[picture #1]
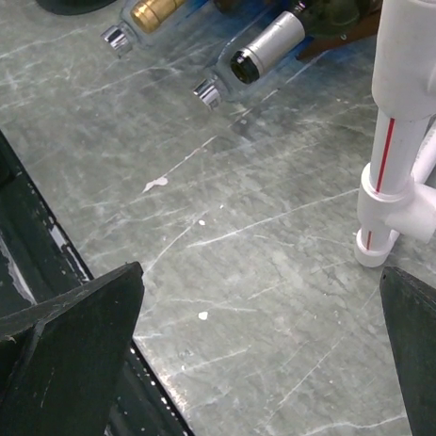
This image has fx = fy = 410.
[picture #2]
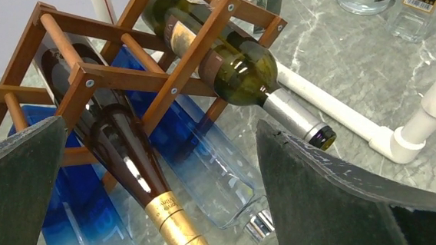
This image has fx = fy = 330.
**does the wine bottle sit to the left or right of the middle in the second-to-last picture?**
right

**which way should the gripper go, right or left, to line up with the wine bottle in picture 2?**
left

